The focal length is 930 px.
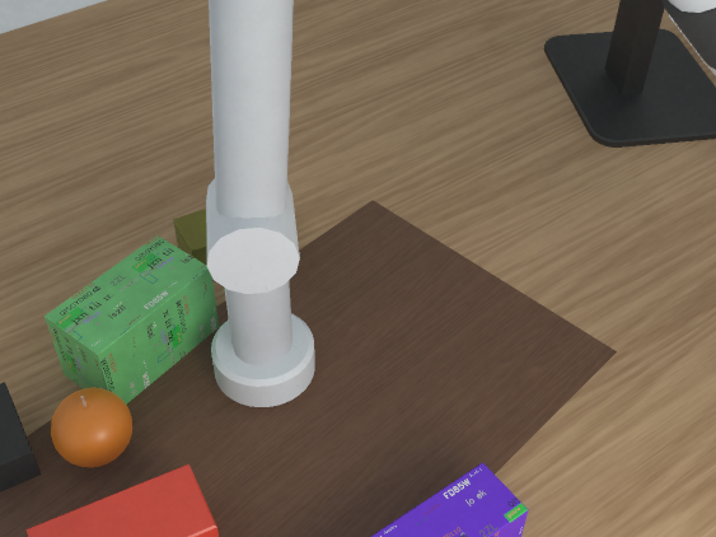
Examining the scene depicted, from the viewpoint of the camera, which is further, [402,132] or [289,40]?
[402,132]

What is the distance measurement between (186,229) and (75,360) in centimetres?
17.3

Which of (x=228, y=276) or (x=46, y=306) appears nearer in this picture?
(x=228, y=276)

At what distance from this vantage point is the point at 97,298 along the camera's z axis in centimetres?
73.5

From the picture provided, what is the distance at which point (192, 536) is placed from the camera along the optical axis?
0.61m

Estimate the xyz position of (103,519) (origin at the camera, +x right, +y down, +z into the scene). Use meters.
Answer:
(-0.171, 0.169, 0.621)

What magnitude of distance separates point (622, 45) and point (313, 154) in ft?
1.21

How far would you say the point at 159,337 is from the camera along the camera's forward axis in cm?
74.8

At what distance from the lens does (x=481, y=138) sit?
1.01 m

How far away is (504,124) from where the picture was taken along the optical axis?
3.388 feet

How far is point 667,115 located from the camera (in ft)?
3.38

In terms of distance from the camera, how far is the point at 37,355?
0.79 metres

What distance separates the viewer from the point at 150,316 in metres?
0.72

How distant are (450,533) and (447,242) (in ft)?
1.10

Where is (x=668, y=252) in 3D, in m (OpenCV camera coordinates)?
(0.296, -0.015, 0.887)

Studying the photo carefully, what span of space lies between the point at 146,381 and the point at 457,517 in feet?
0.93
